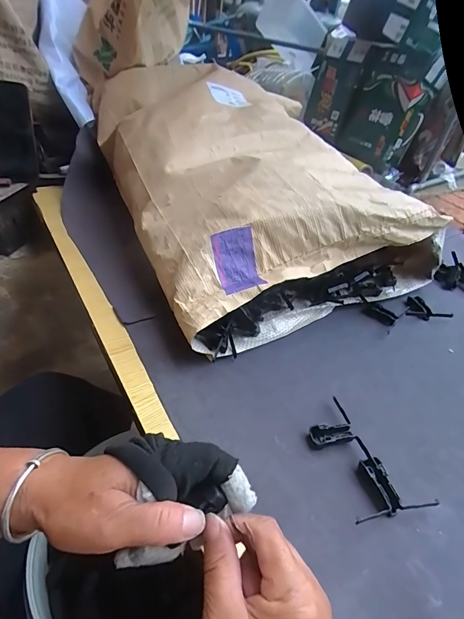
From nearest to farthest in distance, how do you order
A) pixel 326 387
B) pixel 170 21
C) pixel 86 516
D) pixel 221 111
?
pixel 86 516 → pixel 326 387 → pixel 221 111 → pixel 170 21

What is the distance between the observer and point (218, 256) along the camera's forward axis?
1.394ft

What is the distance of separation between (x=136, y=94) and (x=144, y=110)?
9.1 centimetres

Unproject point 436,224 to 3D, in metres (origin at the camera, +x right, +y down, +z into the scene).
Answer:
(0.288, -0.119, 0.489)

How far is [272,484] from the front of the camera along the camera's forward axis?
32.0cm

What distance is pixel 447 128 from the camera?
1.230 m

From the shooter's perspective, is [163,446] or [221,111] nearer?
[163,446]

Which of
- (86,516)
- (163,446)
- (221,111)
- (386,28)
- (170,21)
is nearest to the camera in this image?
(86,516)

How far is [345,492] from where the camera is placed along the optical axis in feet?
1.064

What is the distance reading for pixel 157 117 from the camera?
596mm

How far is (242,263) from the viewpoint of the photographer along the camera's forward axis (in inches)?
17.11

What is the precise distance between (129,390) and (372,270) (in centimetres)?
40.8

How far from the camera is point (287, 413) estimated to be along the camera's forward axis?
1.252 ft

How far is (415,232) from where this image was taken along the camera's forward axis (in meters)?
0.478

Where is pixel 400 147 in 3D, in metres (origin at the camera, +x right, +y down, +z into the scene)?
(0.639, -0.615, 1.320)

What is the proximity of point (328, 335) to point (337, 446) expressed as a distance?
6.67 inches

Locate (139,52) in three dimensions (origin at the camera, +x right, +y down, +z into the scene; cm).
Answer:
(-17.7, -49.2, 66.8)

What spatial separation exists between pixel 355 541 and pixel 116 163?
2.176 feet

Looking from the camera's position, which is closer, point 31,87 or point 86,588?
point 86,588

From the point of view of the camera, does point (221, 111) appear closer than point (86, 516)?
No

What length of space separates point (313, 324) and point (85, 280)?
330 millimetres

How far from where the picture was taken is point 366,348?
1.576 feet

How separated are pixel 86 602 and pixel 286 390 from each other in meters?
0.365
